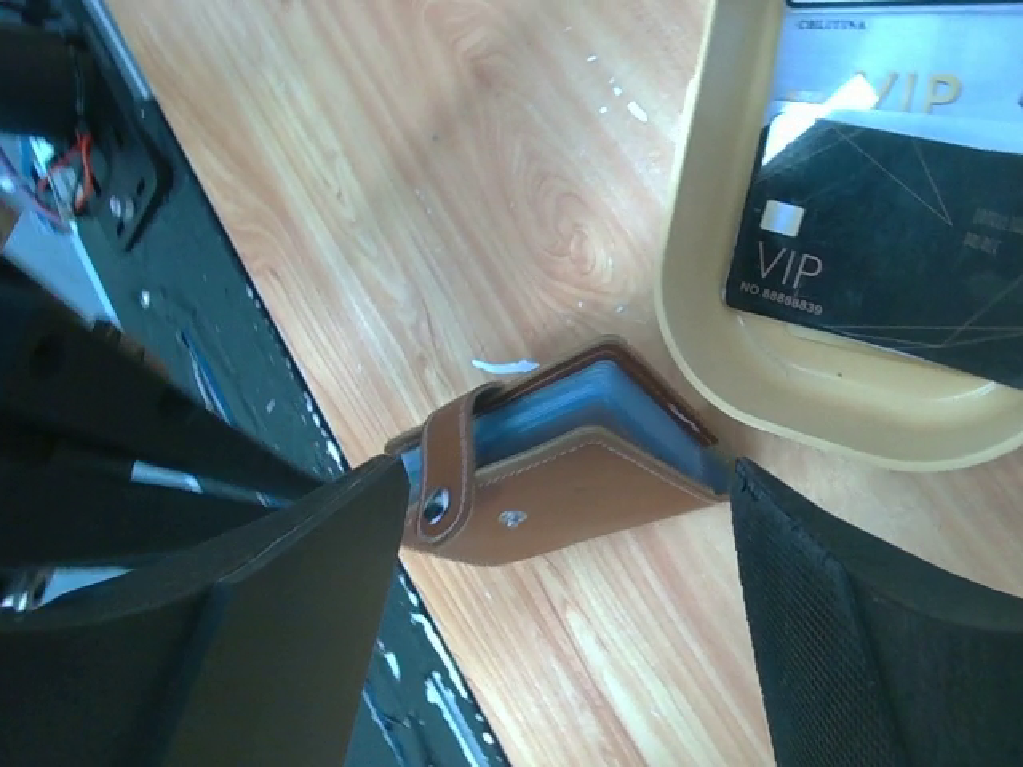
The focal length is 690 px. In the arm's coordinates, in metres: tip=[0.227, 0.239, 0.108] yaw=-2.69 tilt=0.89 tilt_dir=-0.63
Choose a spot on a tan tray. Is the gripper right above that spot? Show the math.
Tan tray: pixel (865, 403)
Spot straight below the gripper: (644, 438)
Offset right in the picture ≈ 0.048 m
Offset up in the picture ≈ 0.007 m
Picture right, in the arm's axes = (cos(yaw), sin(yaw)) = (cos(-2.69), sin(-2.69)) = (-0.900, -0.436)
Picture up, in the arm's axes = (-sin(yaw), cos(yaw)) = (0.436, -0.900)
Move = offset right × picture right + offset up × picture up = 0.048 × (-0.900, -0.436) + 0.007 × (0.436, -0.900) = (-0.040, -0.027) m
New position = tip + move = (0.227, 0.239) + (-0.040, -0.027) = (0.187, 0.212) m
Distance to move = √((-0.040)² + (-0.027)²) = 0.048 m
Lined up (within 0.02 m)? 0.048 ≥ 0.02, so no
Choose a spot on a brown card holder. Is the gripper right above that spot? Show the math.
Brown card holder: pixel (577, 488)
Spot straight below the gripper: (644, 438)
Offset right in the picture ≈ -0.015 m
Offset up in the picture ≈ -0.014 m
Picture right, in the arm's axes = (cos(yaw), sin(yaw)) = (cos(-2.69), sin(-2.69)) = (-0.900, -0.436)
Picture up, in the arm's axes = (-sin(yaw), cos(yaw)) = (0.436, -0.900)
Move = offset right × picture right + offset up × picture up = -0.015 × (-0.900, -0.436) + (-0.014) × (0.436, -0.900) = (0.007, 0.019) m
New position = tip + move = (0.227, 0.239) + (0.007, 0.019) = (0.234, 0.258) m
Distance to move = √(0.007² + 0.019²) = 0.02025 m
Lined up (within 0.02 m)? 0.02025 ≥ 0.02, so no
